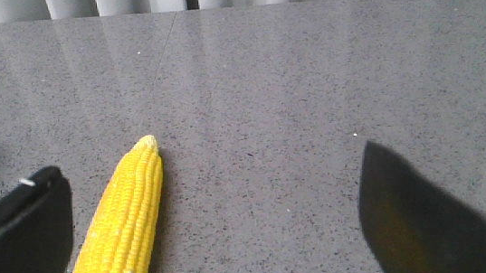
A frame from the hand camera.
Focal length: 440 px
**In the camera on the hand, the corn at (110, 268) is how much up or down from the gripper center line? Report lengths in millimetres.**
153 millimetres down.

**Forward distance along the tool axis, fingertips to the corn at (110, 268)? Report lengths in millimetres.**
Approximately 133 millimetres.

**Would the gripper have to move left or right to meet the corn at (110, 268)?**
Left.

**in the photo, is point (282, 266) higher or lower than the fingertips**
Lower.

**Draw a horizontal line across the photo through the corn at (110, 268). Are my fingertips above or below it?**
Above.

